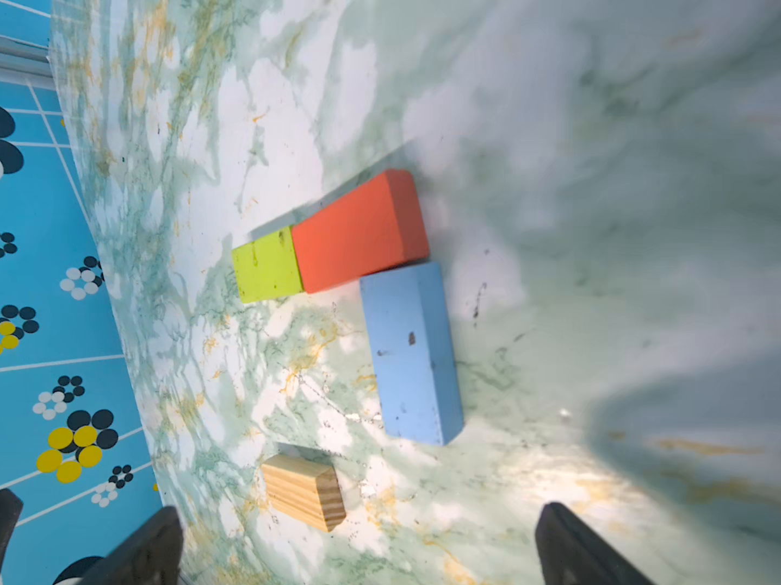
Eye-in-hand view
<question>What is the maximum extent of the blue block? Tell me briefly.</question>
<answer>At full length, the blue block measures close to 2.3 inches.</answer>
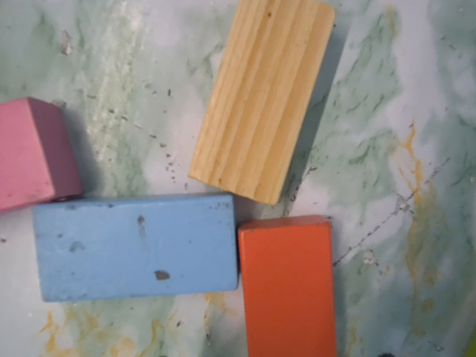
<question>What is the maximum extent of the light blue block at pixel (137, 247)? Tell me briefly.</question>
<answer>At full length, the light blue block at pixel (137, 247) measures close to 2.4 inches.</answer>
